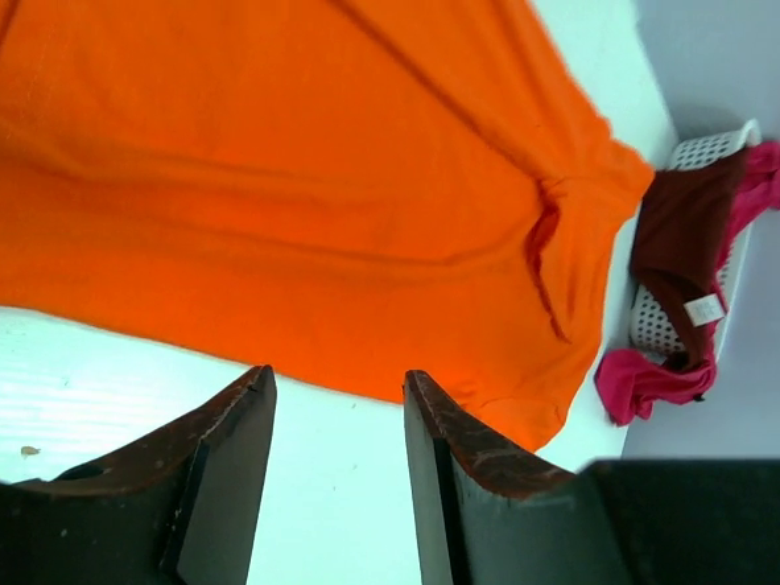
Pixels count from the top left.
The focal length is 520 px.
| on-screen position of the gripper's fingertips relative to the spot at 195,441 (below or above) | above |
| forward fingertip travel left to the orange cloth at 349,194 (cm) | 16 |
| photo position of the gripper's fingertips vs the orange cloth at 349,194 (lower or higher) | lower |
